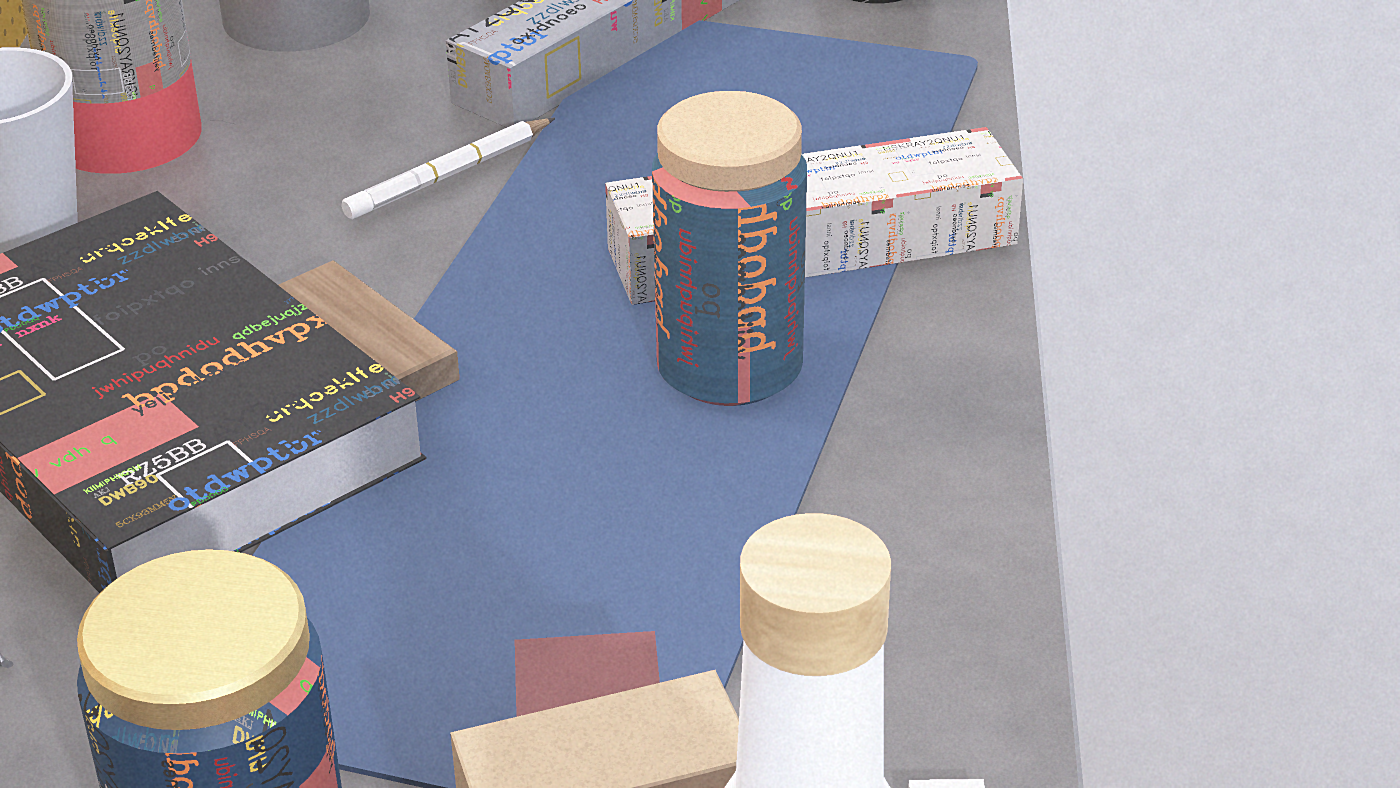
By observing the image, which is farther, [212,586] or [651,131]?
[651,131]

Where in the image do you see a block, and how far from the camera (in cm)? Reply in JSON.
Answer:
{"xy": [377, 327], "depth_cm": 101.0}

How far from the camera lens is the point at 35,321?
99.1 cm

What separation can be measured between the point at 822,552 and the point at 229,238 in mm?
698

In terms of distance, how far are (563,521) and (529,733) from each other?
0.23 meters

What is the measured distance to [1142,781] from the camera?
205.5 centimetres

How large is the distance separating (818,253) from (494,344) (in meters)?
0.15

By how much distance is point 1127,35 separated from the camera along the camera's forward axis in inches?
124.16

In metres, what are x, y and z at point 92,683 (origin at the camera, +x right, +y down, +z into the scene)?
(-0.187, 0.089, 0.712)

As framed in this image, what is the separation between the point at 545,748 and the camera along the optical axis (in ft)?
2.31

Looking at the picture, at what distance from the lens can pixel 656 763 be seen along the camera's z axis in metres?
0.70

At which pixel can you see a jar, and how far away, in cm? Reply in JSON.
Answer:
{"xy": [205, 678], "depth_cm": 70.6}

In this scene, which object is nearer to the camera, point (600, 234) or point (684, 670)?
point (684, 670)

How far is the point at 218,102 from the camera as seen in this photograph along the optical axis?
1.21 meters

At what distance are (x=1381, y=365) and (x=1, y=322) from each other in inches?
73.87

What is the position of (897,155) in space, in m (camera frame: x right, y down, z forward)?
(0.092, -0.112, 1.083)

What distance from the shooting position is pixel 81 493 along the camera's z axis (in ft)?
2.95

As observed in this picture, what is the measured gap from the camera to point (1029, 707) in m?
0.85

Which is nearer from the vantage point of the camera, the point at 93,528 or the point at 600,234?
the point at 93,528
